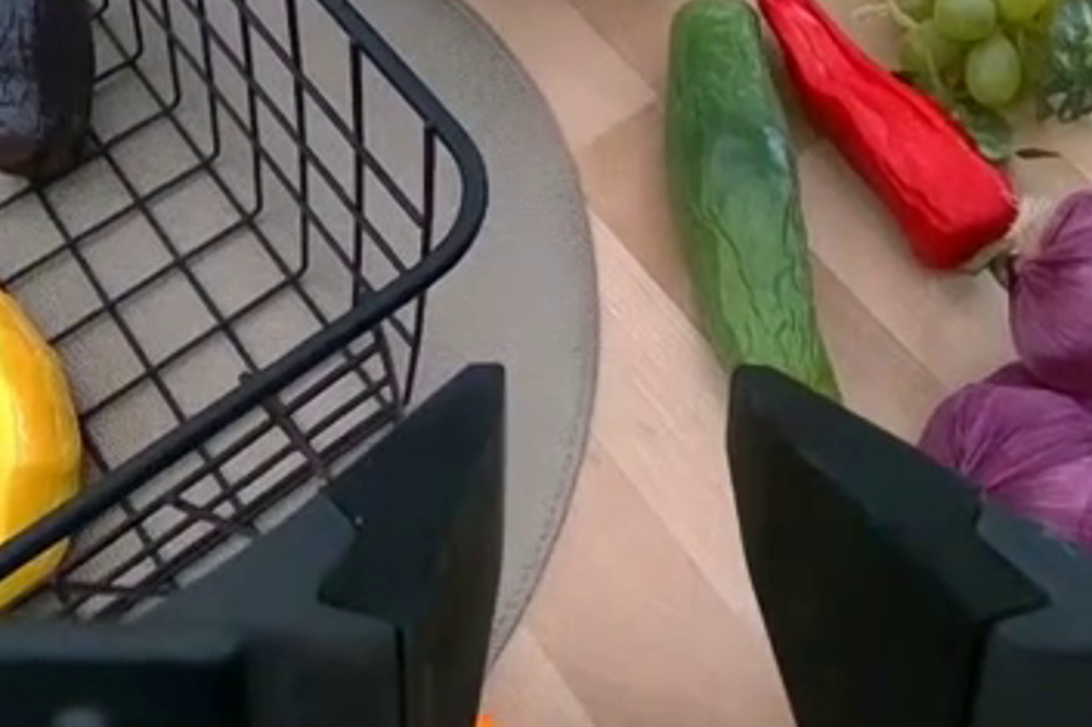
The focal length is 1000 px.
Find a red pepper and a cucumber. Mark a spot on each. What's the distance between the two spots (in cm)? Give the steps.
Red pepper: at (895, 134), depth ≈ 31.4 cm
Cucumber: at (731, 156), depth ≈ 30.4 cm
Difference in the image plane ≈ 5.4 cm
Depth difference = 31.4 - 30.4 = 1.0 cm
Total distance = sqrt(difference in the image plane^2 + depth difference^2) = sqrt(5.4^2 + 1.0^2) = 5.5 cm
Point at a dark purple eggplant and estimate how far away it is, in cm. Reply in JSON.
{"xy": [23, 4], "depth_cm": 30.6}
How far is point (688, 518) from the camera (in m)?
0.28
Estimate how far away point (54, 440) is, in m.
0.26
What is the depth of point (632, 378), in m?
0.31
